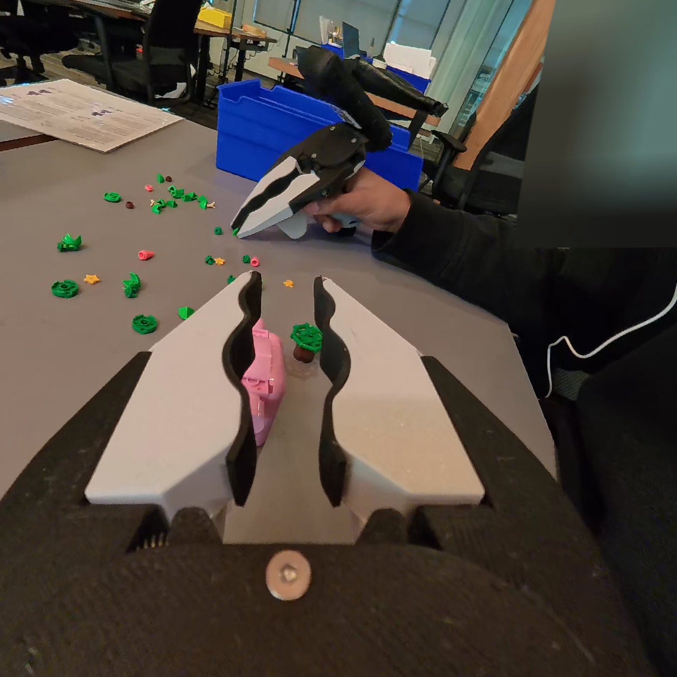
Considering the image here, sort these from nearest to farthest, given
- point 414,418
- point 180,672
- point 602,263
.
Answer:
point 180,672 → point 414,418 → point 602,263

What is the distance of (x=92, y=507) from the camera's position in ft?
0.194

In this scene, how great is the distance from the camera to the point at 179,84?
6.862ft

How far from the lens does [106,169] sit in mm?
398

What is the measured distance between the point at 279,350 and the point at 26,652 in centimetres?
16.7

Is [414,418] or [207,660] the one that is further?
[414,418]

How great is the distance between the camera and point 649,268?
0.335 metres

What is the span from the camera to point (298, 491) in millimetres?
203

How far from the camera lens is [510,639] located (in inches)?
1.96

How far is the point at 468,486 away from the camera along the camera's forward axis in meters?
0.070

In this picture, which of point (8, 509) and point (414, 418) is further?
point (414, 418)

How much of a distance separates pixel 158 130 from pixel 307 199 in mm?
374

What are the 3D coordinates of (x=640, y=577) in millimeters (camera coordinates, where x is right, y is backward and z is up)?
(138, -204, -111)

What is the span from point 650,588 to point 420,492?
0.202m

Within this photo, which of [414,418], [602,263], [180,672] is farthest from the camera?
[602,263]

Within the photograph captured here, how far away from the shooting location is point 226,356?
0.091 m

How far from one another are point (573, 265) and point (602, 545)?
0.269 m

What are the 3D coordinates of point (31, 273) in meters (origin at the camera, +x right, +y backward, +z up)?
(-0.222, -0.243, 0.047)

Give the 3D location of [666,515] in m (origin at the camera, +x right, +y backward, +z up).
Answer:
(0.159, -0.216, -0.086)

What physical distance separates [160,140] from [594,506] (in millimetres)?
639

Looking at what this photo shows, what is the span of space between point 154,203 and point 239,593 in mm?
411

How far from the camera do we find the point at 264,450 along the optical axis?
8.39 inches
